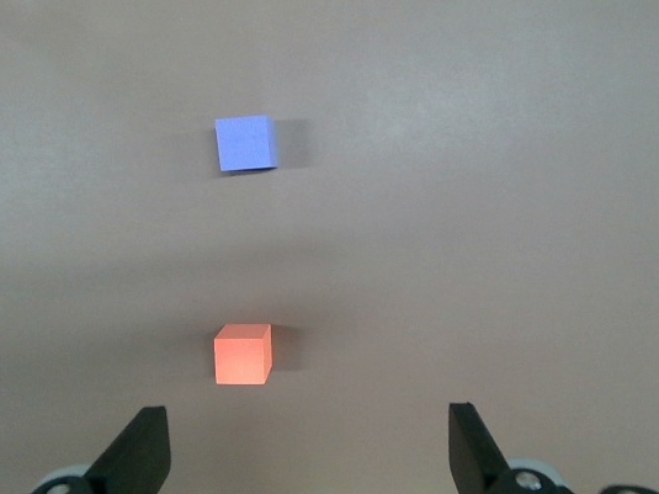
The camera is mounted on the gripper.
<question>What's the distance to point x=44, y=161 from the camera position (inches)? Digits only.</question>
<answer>24.8</answer>
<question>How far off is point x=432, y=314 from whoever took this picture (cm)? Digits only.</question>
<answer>64.2</answer>
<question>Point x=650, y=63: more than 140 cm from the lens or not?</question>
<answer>Nope.</answer>
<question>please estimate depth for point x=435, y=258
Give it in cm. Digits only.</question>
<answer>62.8</answer>
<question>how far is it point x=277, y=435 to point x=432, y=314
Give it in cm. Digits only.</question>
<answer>28.1</answer>
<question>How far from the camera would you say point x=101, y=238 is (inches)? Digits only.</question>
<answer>25.4</answer>
